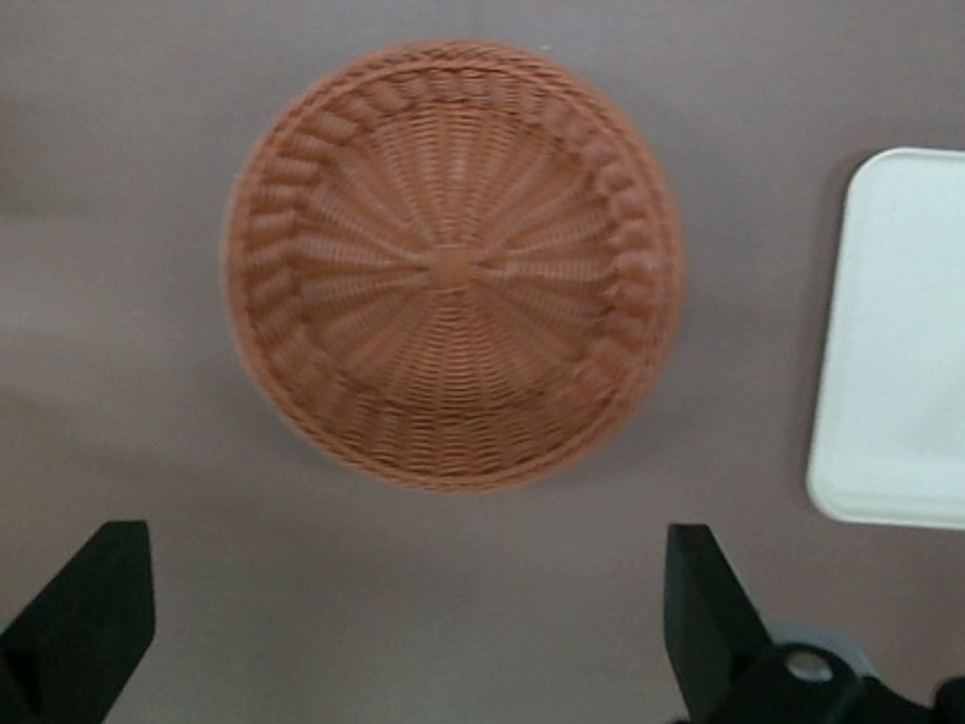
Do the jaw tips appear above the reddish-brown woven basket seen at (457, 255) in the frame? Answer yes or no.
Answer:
no
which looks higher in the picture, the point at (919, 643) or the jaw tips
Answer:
the jaw tips
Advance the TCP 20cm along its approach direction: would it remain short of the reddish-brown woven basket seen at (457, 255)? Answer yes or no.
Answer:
yes
